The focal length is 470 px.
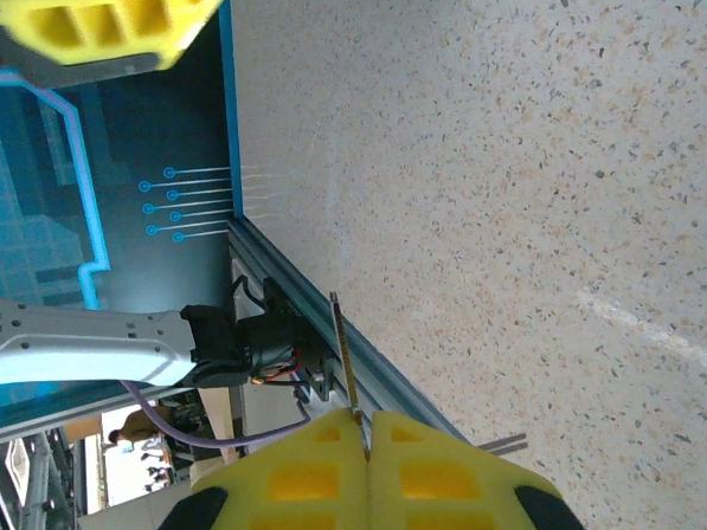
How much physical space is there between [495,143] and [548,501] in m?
0.210

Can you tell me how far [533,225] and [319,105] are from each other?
256mm

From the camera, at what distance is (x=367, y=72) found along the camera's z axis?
0.337m

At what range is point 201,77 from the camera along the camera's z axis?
0.712 m

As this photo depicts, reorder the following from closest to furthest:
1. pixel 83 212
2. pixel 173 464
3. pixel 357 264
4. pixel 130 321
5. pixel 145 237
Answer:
pixel 357 264 < pixel 130 321 < pixel 83 212 < pixel 145 237 < pixel 173 464

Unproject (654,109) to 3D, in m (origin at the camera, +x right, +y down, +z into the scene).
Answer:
(0.112, -0.058, 0.168)

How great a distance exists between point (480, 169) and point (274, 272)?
415 mm

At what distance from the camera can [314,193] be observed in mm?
463

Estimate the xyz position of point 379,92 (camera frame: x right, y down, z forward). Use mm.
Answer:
(19, -122, 328)

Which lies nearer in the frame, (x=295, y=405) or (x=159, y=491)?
(x=295, y=405)

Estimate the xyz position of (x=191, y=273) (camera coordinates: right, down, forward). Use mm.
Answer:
(-287, 16, 825)

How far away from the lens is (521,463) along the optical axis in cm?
26.4

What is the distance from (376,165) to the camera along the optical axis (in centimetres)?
35.0

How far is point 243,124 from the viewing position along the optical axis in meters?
0.642

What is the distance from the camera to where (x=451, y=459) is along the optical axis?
0.233 ft

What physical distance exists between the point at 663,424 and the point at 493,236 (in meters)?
0.117

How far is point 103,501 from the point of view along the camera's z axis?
221.27 inches

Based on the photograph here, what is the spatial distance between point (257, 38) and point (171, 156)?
0.284 meters

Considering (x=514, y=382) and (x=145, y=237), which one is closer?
(x=514, y=382)

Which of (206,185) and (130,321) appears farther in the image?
(206,185)

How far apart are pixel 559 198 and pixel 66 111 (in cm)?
68.4

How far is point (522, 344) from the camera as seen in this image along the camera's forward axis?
24.8 cm

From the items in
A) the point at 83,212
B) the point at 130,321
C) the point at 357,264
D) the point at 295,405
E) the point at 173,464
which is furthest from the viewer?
the point at 173,464
